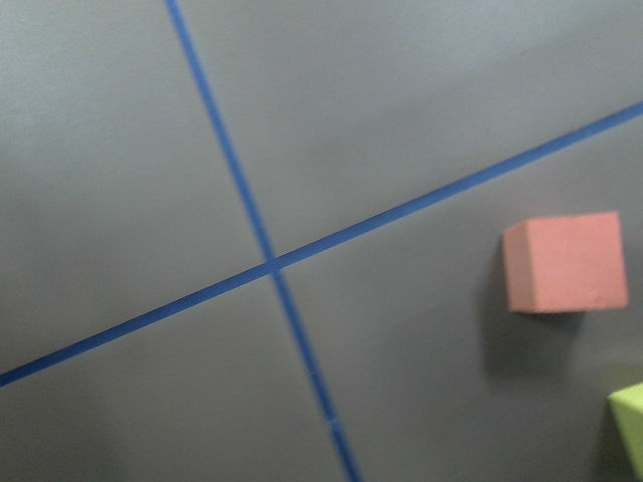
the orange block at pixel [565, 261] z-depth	315 mm.
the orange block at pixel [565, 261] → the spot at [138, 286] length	332 mm.
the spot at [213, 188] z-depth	400 mm.
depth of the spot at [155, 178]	406 mm.
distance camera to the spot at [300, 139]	397 mm.
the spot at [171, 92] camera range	412 mm.
